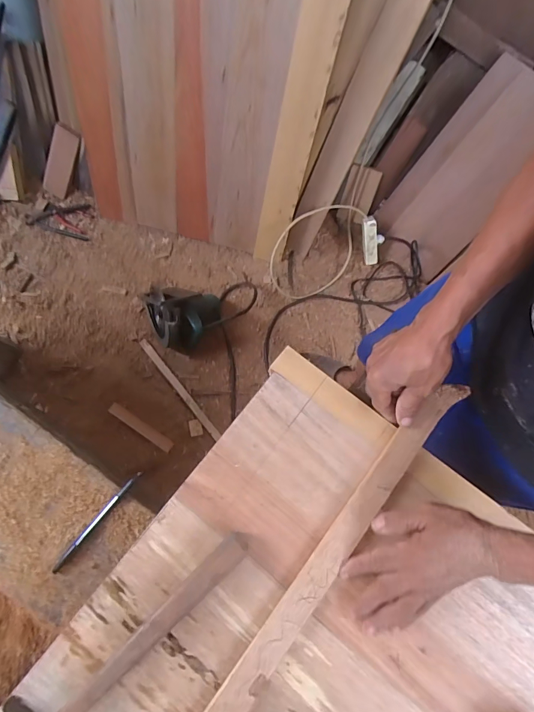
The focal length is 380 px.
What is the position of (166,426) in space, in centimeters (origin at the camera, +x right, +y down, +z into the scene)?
(-29.8, 20.9, 110.0)

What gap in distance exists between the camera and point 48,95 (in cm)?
106.1

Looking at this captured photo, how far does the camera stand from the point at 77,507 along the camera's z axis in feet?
1.56

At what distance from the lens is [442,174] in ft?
3.93

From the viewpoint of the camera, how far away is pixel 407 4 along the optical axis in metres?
0.84

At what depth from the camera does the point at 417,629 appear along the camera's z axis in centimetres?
42.3

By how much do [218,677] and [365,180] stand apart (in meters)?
1.35

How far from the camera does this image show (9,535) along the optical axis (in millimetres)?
458

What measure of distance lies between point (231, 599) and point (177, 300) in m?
0.81

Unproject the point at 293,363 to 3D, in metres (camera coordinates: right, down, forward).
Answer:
(0.034, 0.010, 0.505)

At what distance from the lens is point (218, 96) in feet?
3.00

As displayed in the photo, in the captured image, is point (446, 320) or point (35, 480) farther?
point (35, 480)

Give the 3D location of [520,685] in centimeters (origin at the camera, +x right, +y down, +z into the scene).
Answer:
(27.6, 36.0, 41.9)

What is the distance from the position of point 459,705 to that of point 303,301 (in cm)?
102.3

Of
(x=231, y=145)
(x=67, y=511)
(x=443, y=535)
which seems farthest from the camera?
(x=231, y=145)

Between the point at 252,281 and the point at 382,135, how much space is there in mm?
646

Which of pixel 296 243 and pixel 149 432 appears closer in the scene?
pixel 149 432

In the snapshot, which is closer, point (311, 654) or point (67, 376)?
point (311, 654)

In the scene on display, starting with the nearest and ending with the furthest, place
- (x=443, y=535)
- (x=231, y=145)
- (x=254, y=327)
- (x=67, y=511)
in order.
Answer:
(x=443, y=535), (x=67, y=511), (x=231, y=145), (x=254, y=327)

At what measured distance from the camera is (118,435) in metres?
1.06

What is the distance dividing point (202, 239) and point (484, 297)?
1028 mm

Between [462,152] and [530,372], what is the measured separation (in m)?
1.00

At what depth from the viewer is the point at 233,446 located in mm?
467
